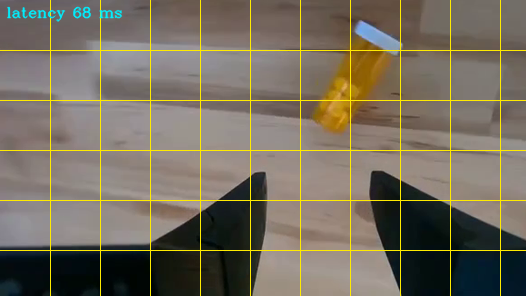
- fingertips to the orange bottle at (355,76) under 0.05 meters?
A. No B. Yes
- A.
